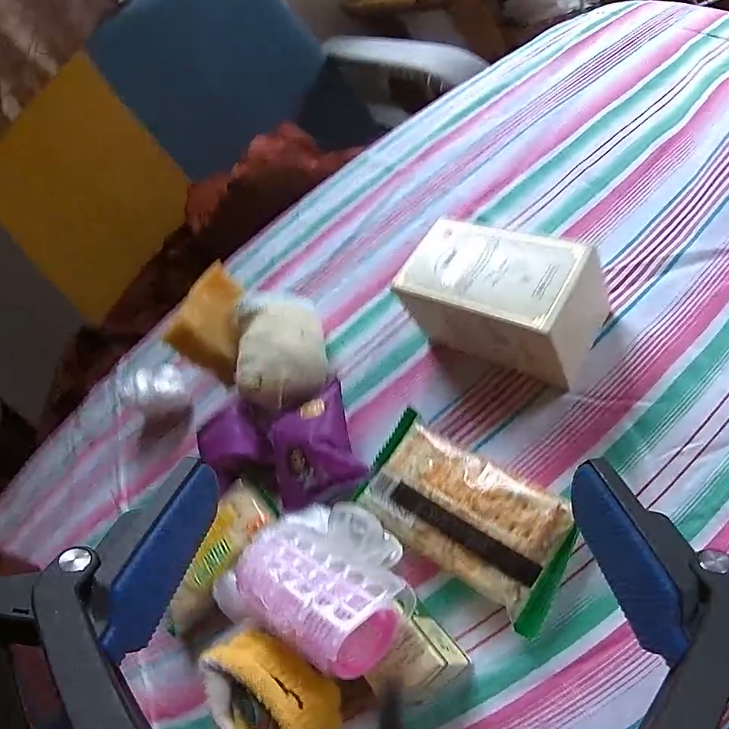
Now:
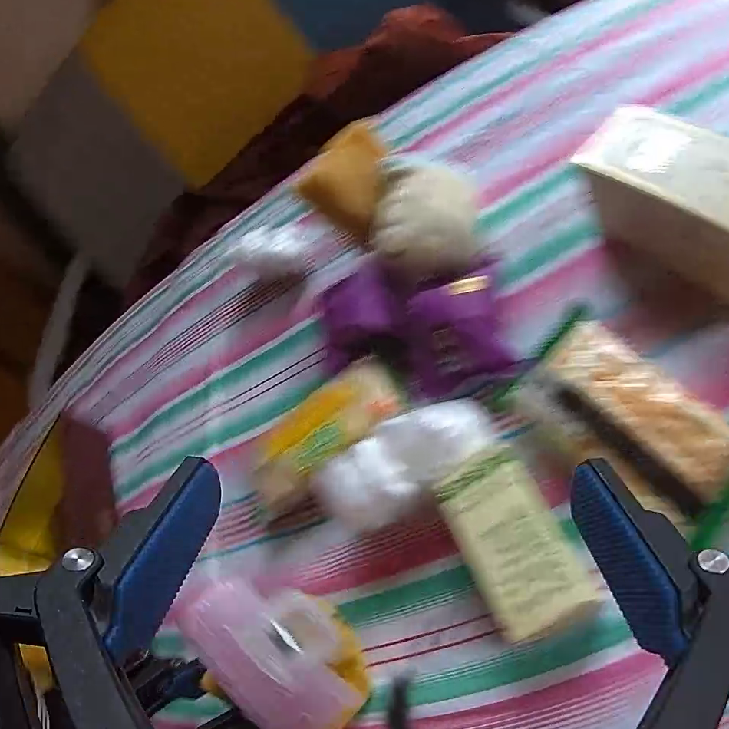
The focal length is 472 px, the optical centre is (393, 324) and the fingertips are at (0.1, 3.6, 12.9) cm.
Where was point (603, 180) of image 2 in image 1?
[415, 298]
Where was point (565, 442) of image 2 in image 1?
[407, 533]
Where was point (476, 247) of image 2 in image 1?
[326, 371]
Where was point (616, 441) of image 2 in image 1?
[450, 527]
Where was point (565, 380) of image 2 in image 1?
[403, 480]
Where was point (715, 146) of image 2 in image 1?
[514, 247]
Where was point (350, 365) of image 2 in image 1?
[229, 490]
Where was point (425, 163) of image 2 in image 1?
[275, 299]
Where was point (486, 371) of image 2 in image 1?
[338, 482]
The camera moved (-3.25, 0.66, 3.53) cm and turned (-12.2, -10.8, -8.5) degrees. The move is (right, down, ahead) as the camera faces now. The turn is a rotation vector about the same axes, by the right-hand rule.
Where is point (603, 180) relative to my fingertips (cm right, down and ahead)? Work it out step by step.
Match in image 1: (415, 298)
Lens distortion: too large to triangulate
Depth ≈ 18.9 cm
Right of the camera ≈ 9.4 cm
Down from the camera ≈ -6.4 cm
Offset = (right, down, depth) − fingertips = (9.4, -6.4, 18.9) − (0.1, 3.6, 12.9) = (9.3, -10.0, 6.0) cm
Would closing now pinch that exact spot? no
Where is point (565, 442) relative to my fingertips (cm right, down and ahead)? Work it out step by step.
Match in image 1: (407, 533)
Lens distortion: too large to triangulate
Depth ≈ 16.9 cm
Right of the camera ≈ 6.6 cm
Down from the camera ≈ 4.5 cm
Offset = (right, down, depth) − fingertips = (6.6, 4.5, 16.9) − (0.1, 3.6, 12.9) = (6.5, 0.9, 4.0) cm
Would closing now pinch that exact spot? no
